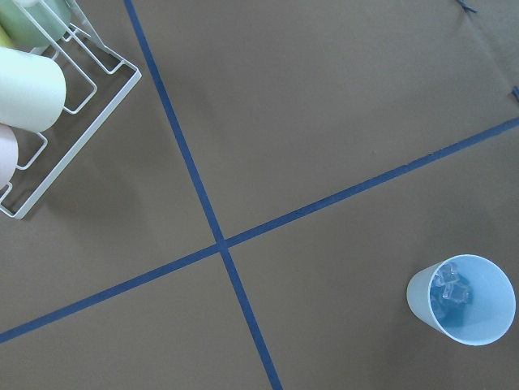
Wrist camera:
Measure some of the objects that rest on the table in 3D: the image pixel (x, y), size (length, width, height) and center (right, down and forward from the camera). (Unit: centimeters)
- light blue cup: [490, 314], [7.8, 7.8, 7.5], [19.1, 10.3, 37.3] cm

